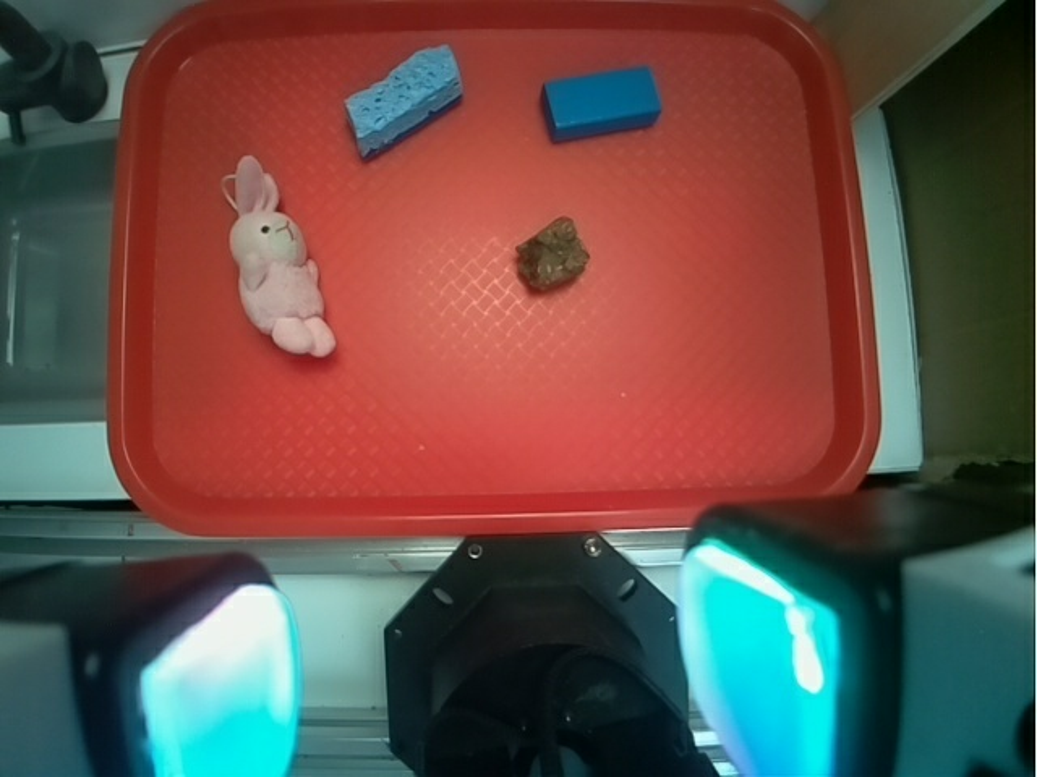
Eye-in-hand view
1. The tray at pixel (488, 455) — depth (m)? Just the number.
0.285
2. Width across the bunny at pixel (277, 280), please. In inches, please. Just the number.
1.4
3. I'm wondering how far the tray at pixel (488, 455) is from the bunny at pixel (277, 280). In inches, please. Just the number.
5.5
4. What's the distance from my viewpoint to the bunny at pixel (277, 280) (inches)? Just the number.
10.4
